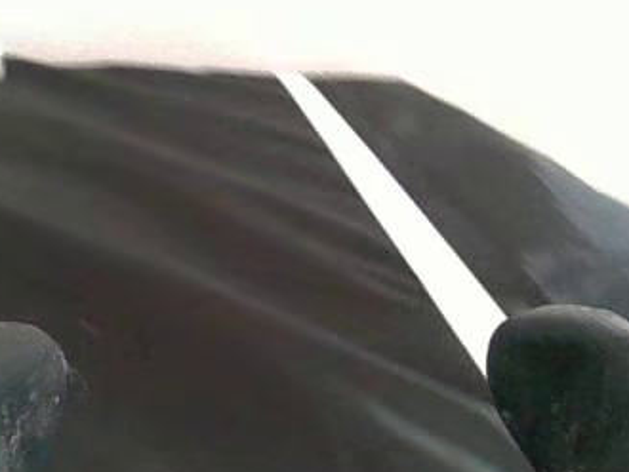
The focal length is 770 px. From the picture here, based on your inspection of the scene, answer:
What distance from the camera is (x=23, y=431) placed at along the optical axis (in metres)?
0.079

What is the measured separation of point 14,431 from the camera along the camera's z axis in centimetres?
7.6

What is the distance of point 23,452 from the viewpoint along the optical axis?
0.080 metres

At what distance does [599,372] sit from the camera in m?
0.082

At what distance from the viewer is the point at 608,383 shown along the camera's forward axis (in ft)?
0.263
